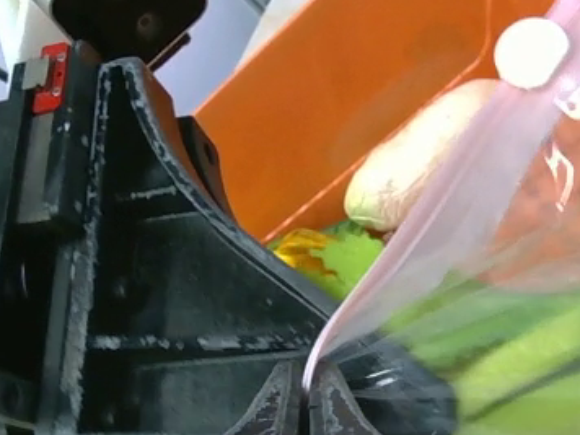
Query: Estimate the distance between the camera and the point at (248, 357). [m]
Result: 0.155 meters
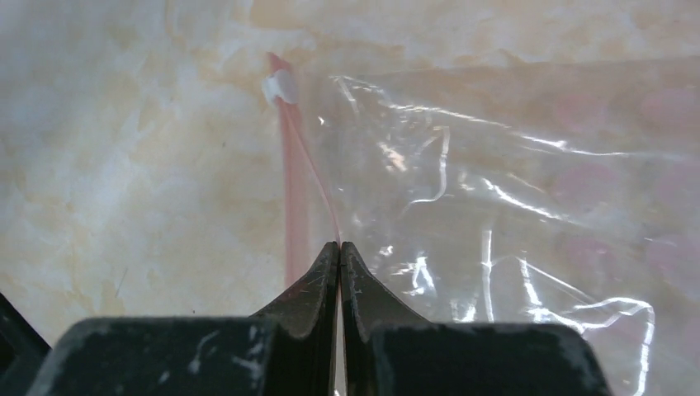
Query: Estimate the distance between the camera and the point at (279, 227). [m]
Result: 0.203 meters
